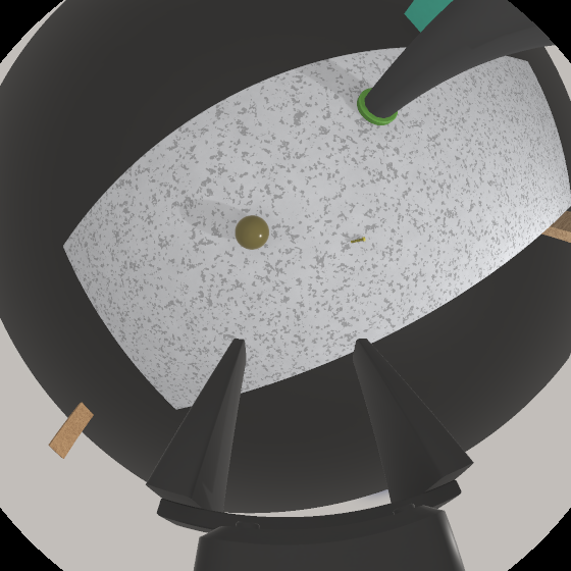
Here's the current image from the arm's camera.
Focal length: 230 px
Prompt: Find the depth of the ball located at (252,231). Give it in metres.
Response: Around 0.388 metres

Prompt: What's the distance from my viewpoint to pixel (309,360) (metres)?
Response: Around 0.562 metres

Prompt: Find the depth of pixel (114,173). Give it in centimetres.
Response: Around 96.2 centimetres

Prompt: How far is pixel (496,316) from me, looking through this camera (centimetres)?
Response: Around 128.2 centimetres

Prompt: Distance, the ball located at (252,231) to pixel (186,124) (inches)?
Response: Around 11.7 inches

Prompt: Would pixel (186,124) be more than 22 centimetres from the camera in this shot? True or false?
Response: True

